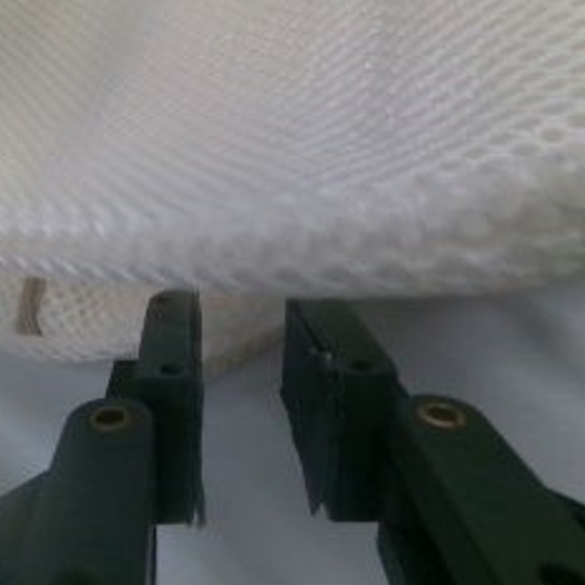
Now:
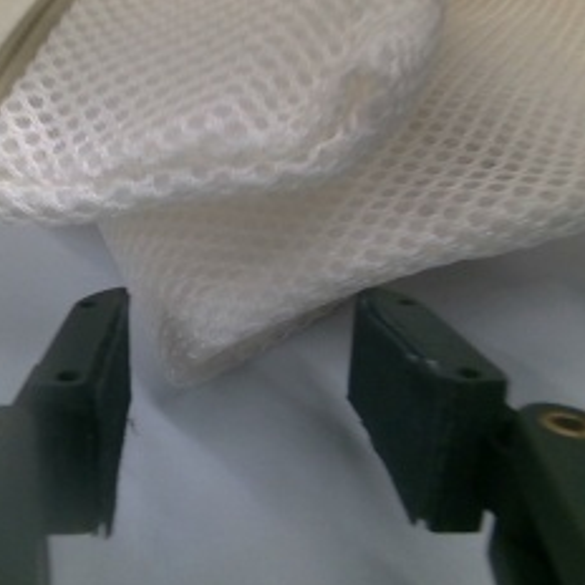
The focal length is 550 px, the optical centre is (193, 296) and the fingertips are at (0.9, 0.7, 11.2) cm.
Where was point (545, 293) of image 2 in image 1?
[469, 312]
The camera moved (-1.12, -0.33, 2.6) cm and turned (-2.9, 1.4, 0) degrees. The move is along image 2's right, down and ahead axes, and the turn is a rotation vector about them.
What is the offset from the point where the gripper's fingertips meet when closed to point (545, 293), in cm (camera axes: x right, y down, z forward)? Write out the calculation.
Same point in image 1: (469, 312)
Lens distortion: small
With the camera's turn undone = (469, 312) rotated by (2.9, -1.4, 0) degrees = (452, 284)
Shift in x = 452 - 545 = -93 px
Pixels from centre = 452 - 193 = 259 px
Depth = (focal length · move right - pixels from centre · move ahead) / shift = (550 · (-1.12) - 259 · 2.6) / (-93) = (-616 - 673.4) / (-93) = -1289.4 / (-93) = 13.9 cm
Right of the camera = (x - centre x) · depth / focal length = (545 - 193) · 13.9 / 550 = 8.9 cm
Down from the camera = (y - centre y) · depth / focal length = (293 - 296) · 13.9 / 550 = -0.1 cm
From the fingertips = (right, down, depth) - fingertips = (8.9, -0.1, 13.9) - (0.9, 0.7, 11.2) = (8.0, -0.8, 2.7) cm
Would the fingertips close on that exact spot? no
